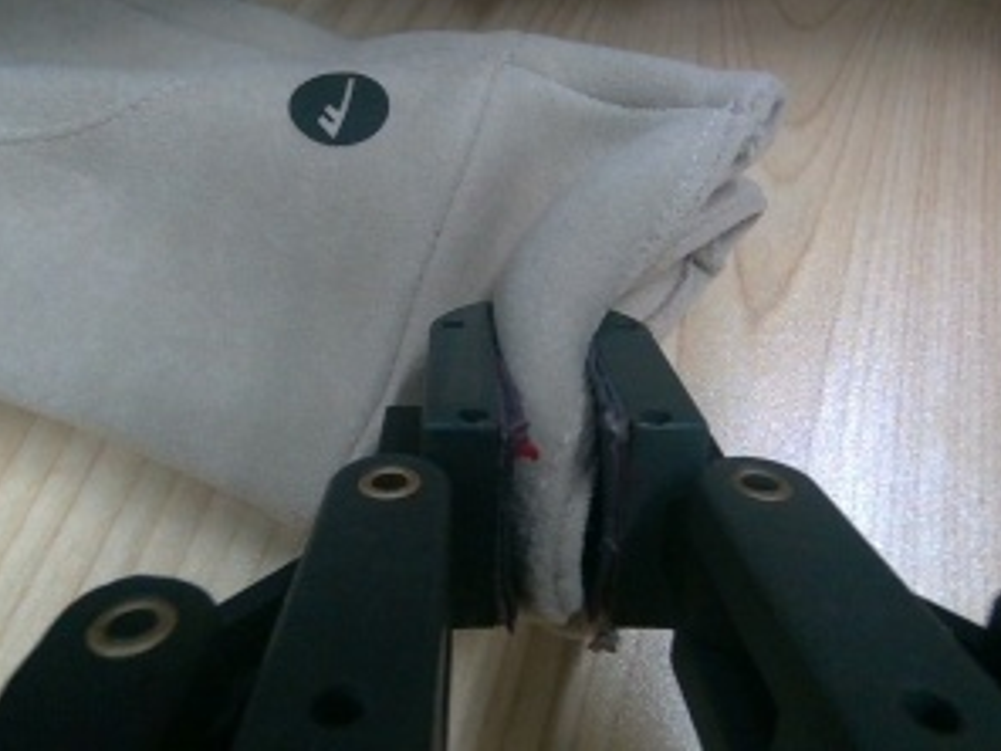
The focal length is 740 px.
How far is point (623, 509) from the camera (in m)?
0.079
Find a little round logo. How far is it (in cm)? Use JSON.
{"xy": [339, 99], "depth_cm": 13.8}
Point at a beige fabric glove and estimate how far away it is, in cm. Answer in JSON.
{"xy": [147, 208], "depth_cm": 12.6}
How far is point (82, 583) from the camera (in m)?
0.110
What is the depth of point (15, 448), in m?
0.122
